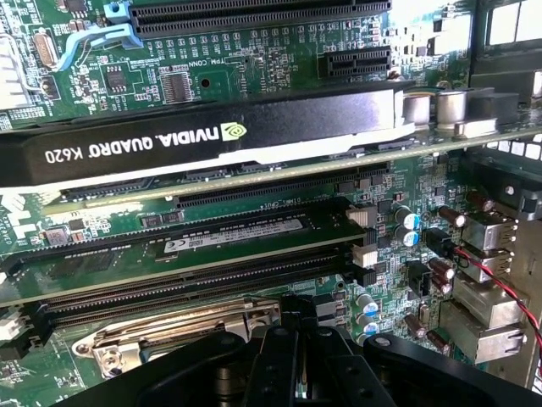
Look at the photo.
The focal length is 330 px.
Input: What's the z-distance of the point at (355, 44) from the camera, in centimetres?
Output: 13.0
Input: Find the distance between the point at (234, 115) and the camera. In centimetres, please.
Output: 6.3
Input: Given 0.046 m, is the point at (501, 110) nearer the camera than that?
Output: no
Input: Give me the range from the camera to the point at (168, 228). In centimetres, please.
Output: 14.1
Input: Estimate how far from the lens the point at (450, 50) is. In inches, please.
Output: 5.4
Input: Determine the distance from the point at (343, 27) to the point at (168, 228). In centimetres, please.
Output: 10.6
